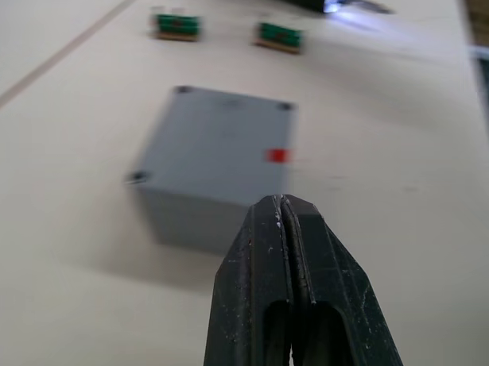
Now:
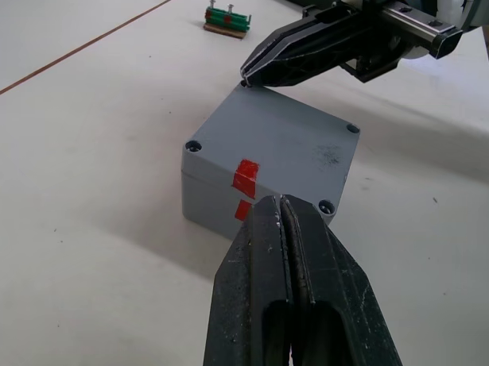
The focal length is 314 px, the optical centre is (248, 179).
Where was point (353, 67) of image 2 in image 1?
moved
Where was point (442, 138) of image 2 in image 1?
[413, 113]
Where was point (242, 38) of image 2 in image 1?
[193, 41]
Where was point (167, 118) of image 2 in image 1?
[122, 142]
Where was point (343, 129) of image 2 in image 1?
moved
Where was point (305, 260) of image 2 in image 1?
on the gripper
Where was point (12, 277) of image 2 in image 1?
out of view
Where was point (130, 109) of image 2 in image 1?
[84, 139]
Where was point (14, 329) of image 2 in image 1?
out of view
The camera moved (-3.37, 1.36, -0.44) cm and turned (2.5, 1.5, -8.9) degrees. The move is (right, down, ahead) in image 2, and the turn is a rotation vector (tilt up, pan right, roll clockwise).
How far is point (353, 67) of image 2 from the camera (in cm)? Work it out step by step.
Same point in image 1: it moved, so can't triangulate
Depth by eye ≈ 19.9 cm
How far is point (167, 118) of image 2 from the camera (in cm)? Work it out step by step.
Same point in image 1: (122, 142)
Lens distortion: small
With the camera's turn undone = (122, 142) rotated by (-2.5, -1.5, 8.9) degrees = (119, 136)
Disparity in x = 119 − 167 = -48 px
Pixels from centre = 119 − 248 = -129 px
Depth = (focal length × move right − pixels from centre × move ahead) ÷ disparity = (314 × (-3.37) − (-129) × (-0.44)) ÷ (-48) = (-1058.18 − 56.76) ÷ (-48) = -1114.94 ÷ (-48) = 23.2 cm
